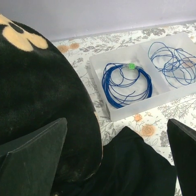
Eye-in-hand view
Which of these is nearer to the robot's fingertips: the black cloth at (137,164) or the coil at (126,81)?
the black cloth
